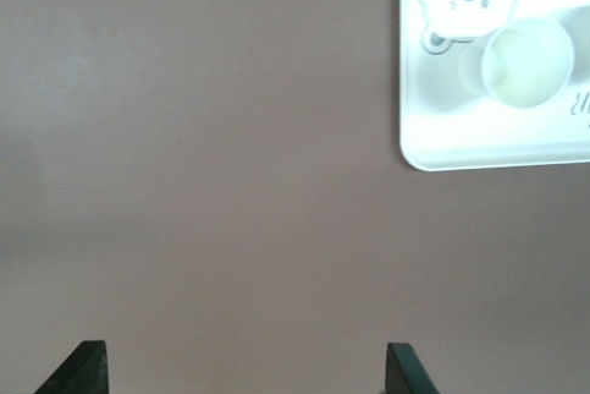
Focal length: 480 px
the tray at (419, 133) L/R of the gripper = Right.
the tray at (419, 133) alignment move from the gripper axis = Right: 15.8 cm / up: 9.0 cm.
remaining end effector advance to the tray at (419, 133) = 33.5 cm.
